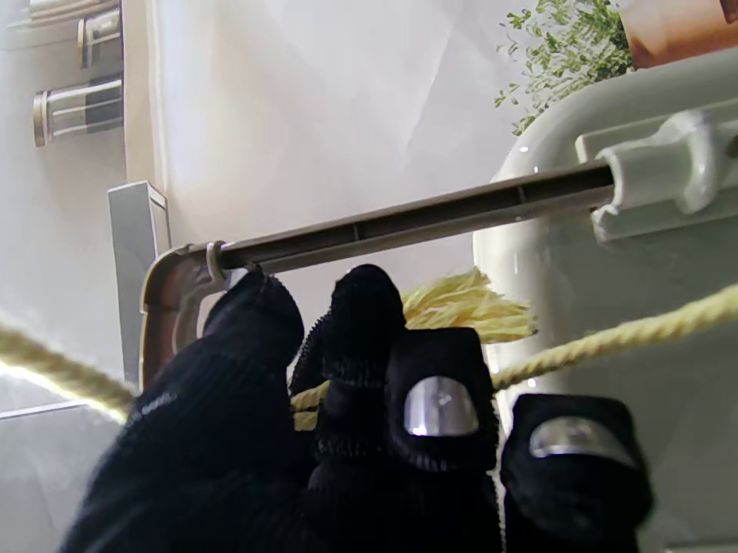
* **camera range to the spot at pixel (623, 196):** 0.094 metres.
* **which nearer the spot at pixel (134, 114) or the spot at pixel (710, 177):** The spot at pixel (710, 177).
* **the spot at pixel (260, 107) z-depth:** 0.403 metres.
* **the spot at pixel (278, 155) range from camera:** 0.397 metres.
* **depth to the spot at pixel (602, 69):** 0.360 metres.
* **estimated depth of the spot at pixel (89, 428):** 0.392 metres.
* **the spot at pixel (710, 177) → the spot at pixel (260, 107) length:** 0.386 metres.
